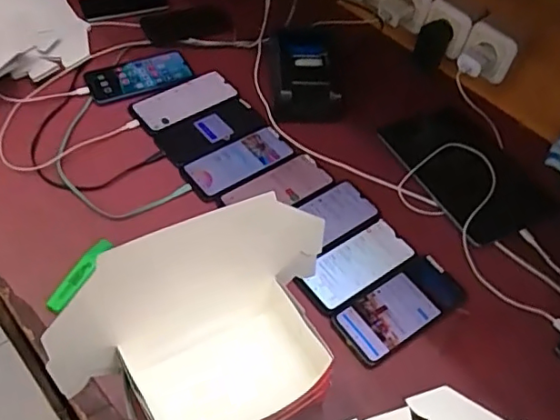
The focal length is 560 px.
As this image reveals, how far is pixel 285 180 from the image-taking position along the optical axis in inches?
31.79

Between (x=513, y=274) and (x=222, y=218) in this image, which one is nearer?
(x=222, y=218)

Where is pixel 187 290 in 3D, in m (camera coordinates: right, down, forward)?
(-0.089, 0.077, 0.534)

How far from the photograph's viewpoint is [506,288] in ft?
2.39

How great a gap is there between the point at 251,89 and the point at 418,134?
30.7 cm

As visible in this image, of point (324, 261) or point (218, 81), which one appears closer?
point (324, 261)

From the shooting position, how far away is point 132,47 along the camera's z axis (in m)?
0.98

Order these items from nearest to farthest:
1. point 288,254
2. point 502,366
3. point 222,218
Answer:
1. point 222,218
2. point 288,254
3. point 502,366

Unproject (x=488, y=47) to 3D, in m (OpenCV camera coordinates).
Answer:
(0.319, -0.248, 0.851)

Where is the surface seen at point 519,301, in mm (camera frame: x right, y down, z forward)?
(310, 118, 721)

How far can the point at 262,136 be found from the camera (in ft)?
2.81

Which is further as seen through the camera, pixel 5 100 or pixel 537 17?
pixel 5 100

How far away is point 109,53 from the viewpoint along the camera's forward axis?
95.0 cm

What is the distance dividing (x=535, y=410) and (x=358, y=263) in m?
0.26

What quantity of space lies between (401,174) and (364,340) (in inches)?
10.97

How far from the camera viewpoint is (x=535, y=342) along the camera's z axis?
676 millimetres

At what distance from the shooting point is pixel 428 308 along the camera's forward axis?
0.69m

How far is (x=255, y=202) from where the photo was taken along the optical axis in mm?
503

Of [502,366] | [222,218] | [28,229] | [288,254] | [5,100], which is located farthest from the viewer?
[5,100]

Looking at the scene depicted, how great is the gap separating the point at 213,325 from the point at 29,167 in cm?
39.7

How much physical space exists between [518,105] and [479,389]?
0.47 metres

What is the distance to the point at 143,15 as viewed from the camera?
104.2 cm

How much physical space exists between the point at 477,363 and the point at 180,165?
0.48 meters
